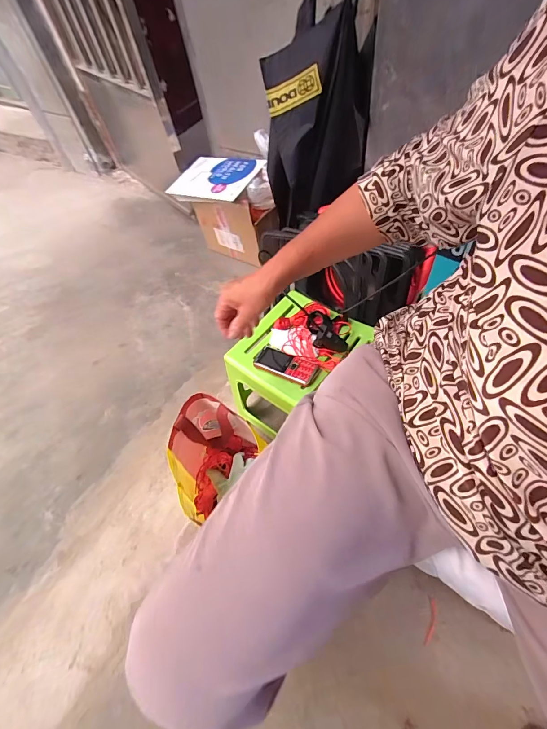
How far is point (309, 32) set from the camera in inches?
26.02

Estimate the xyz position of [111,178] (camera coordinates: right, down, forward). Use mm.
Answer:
(-841, -975, 1784)

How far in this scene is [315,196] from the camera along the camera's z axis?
0.87 m

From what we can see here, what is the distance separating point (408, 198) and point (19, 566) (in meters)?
1.08

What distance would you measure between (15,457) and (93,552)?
388mm

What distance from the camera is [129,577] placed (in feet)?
2.48

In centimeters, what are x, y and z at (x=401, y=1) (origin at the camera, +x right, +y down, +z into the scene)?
(20.3, -57.3, 51.9)

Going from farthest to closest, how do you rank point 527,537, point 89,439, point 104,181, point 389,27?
point 104,181 > point 89,439 > point 389,27 > point 527,537

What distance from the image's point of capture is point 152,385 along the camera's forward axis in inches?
42.20

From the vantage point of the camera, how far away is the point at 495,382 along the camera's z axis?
192mm

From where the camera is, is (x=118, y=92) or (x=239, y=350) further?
(x=118, y=92)

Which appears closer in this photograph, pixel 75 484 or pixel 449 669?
pixel 449 669

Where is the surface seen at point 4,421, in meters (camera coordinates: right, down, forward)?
(-0.814, 0.174, 1.050)

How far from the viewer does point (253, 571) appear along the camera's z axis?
25.8 centimetres

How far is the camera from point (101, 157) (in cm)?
171.5

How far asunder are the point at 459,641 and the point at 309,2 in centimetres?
125.2

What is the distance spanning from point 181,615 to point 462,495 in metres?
0.23

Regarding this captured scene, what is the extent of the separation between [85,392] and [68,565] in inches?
18.78

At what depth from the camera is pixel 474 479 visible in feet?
0.80

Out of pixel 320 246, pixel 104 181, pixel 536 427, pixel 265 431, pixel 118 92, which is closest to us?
pixel 536 427

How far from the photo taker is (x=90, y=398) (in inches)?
41.41

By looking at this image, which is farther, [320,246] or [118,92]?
[118,92]

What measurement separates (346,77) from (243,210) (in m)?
0.48
